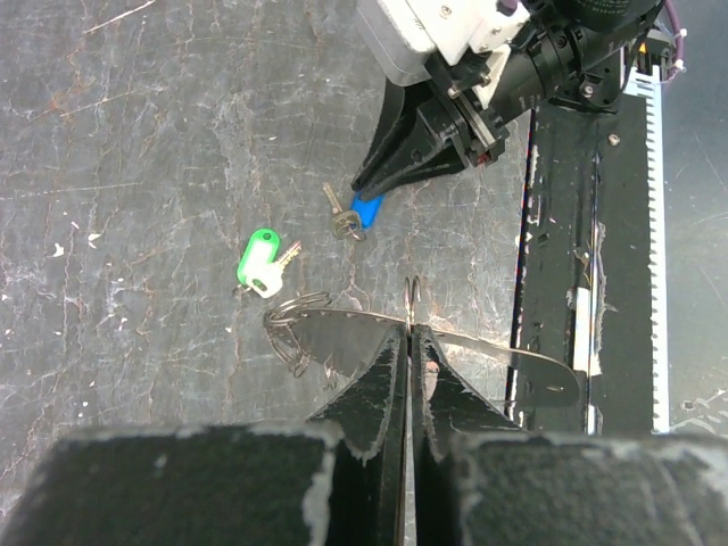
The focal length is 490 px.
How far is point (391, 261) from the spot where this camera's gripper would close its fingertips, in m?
0.250

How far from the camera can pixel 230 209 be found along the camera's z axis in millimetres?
407

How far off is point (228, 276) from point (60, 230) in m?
0.131

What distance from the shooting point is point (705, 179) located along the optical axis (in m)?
0.435

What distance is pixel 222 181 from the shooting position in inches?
16.34

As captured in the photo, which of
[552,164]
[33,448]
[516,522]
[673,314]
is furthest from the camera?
[552,164]

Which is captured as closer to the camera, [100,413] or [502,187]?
[100,413]

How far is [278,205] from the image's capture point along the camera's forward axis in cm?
41.0

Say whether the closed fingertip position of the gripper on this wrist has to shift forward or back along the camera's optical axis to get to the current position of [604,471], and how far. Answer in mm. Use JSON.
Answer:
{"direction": "back", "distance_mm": 118}

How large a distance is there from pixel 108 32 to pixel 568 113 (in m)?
0.427

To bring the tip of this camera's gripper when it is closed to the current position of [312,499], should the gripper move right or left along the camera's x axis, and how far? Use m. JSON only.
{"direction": "left", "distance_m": 0.017}

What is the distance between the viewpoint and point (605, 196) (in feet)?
1.391

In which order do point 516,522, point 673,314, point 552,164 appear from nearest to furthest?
point 516,522 < point 673,314 < point 552,164

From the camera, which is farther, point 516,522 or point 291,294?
point 291,294

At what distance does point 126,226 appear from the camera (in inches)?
15.69

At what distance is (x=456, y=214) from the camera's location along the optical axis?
0.413 metres

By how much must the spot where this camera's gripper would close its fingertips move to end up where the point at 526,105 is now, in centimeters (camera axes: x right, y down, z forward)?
(8.0, -11.7, 12.8)

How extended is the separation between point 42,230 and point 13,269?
3.4cm

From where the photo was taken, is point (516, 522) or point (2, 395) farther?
point (2, 395)

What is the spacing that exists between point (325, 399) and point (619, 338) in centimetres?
23.7

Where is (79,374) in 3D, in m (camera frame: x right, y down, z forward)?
(-0.195, 0.070, 0.359)

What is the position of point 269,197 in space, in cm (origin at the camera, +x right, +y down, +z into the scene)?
(-7.6, -6.2, 41.2)

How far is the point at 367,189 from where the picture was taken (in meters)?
0.346

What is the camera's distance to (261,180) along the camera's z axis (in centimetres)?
41.7

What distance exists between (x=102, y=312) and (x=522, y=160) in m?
0.362

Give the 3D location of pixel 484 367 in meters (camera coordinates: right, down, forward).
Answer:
(0.093, 0.073, 0.370)

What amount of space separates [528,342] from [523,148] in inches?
7.17
